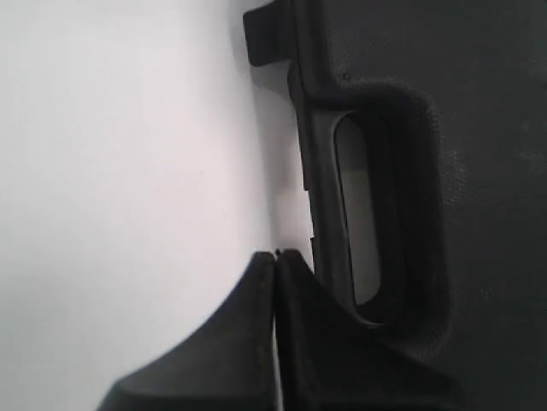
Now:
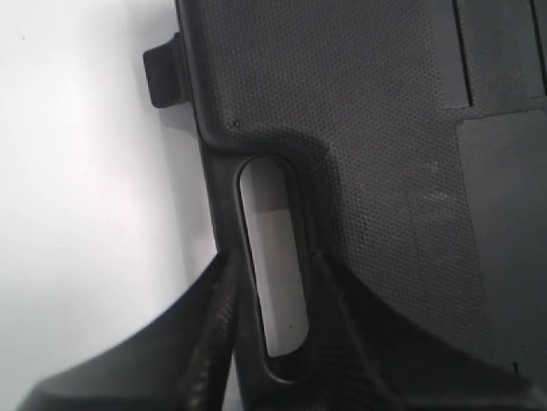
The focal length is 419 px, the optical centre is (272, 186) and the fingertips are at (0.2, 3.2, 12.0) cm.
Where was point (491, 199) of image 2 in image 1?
out of view
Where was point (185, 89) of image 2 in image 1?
[286, 47]
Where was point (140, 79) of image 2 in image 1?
[235, 40]
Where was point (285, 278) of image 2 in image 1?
[359, 236]
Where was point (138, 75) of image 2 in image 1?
[233, 36]
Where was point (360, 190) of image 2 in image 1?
[457, 144]
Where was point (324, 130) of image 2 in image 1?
[427, 86]
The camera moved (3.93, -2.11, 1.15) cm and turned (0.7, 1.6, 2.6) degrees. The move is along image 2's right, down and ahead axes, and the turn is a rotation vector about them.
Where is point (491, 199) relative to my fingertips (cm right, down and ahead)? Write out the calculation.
In image 1: out of view, so can't triangulate
Depth by eye ≈ 19.0 cm
Right of the camera = (x - centre x) · depth / focal length = (491 - 272) · 19.0 / 419 = 9.9 cm
Down from the camera = (y - centre y) · depth / focal length = (199 - 186) · 19.0 / 419 = 0.6 cm
Offset = (right, down, depth) - fingertips = (9.9, 0.6, 19.0) - (0.2, 3.2, 12.0) = (9.7, -2.6, 7.0) cm
Between the fingers? no
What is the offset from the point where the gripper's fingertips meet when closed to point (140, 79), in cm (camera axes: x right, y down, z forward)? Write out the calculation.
In image 1: (235, 40)
Lens distortion: small
Without the rotation = (235, 40) rotated by (-0.7, -1.6, -2.6) degrees = (217, 47)
Disparity in x = 217 - 140 = 77 px
Pixels from centre = 217 - 272 = -55 px
Depth = (focal length · move right - pixels from centre · move ahead) / disparity = (419 · 3.93 - (-55) · 1.15) / 77 = (1646.67 - (-63.25)) / 77 = 1709.92 / 77 = 22.2 cm
Right of the camera = (x - centre x) · depth / focal length = (140 - 272) · 22.2 / 419 = -7.0 cm
Down from the camera = (y - centre y) · depth / focal length = (79 - 186) · 22.2 / 419 = -5.7 cm
Offset = (right, down, depth) - fingertips = (-7.0, -5.7, 22.2) - (0.2, 3.2, 12.0) = (-7.2, -8.9, 10.2) cm
Between the fingers? no
